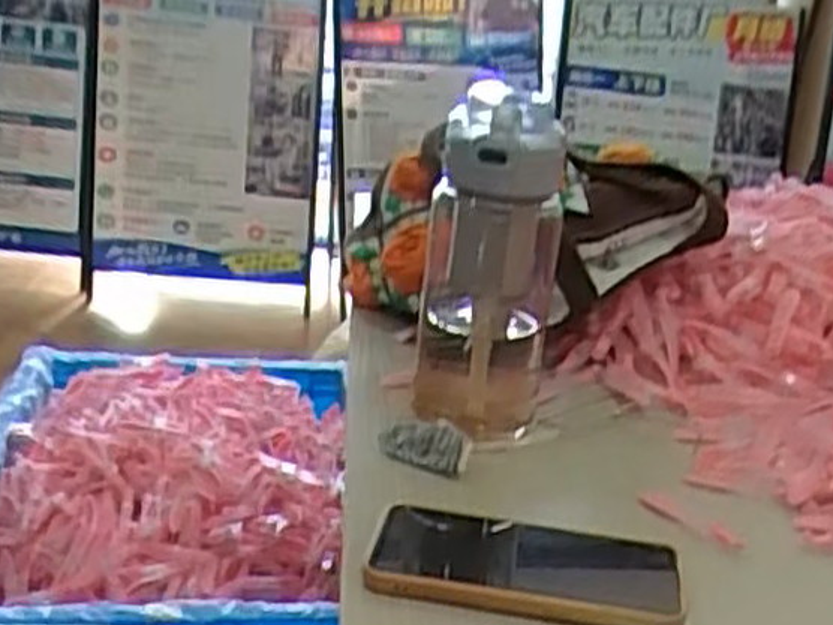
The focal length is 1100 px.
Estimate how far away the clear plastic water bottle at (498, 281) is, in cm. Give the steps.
Edges: (516, 89), (463, 431)
Real span ≈ 22.2 cm
Span in pixels = √((516 - 463)² + (431 - 89)²) = 346 px
Depth = focal length × real span / span in pixels = 1100 × 22.2 / 346 = 70.6 cm
